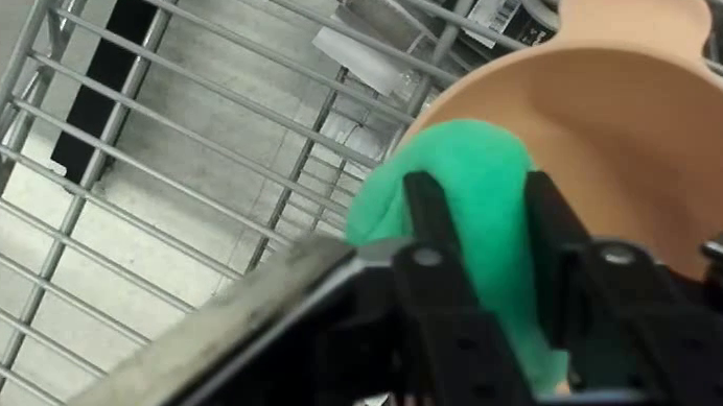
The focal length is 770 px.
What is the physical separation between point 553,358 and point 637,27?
0.091 metres

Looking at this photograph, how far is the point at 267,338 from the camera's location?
0.341 feet

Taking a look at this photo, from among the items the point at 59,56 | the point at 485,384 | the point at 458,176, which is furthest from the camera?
the point at 59,56

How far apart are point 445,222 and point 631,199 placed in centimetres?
11.6

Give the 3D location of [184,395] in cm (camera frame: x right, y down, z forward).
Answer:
(-2.1, 2.3, 9.2)

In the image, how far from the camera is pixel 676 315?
104mm

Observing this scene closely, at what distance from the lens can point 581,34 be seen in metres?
0.199

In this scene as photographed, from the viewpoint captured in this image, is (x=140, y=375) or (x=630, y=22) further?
(x=630, y=22)

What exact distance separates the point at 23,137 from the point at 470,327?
288mm

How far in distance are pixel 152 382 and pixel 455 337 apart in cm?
3.7

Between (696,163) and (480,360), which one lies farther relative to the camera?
(696,163)

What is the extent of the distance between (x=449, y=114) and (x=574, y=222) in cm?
8.7

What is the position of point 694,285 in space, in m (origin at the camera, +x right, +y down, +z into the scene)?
(0.056, 0.014, 0.132)

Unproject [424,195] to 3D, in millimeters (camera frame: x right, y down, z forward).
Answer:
(13, -2, 153)

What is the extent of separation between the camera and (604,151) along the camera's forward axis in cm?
23.5

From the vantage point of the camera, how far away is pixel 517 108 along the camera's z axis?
23.3 cm

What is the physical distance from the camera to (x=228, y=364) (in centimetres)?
9.8

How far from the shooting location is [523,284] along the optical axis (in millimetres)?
158

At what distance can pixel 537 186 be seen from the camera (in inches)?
6.37

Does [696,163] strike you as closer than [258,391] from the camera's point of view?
No

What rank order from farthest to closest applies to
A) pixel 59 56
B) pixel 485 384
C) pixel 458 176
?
pixel 59 56, pixel 458 176, pixel 485 384

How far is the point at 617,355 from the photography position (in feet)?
0.362

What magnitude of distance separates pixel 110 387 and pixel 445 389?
1.58 inches
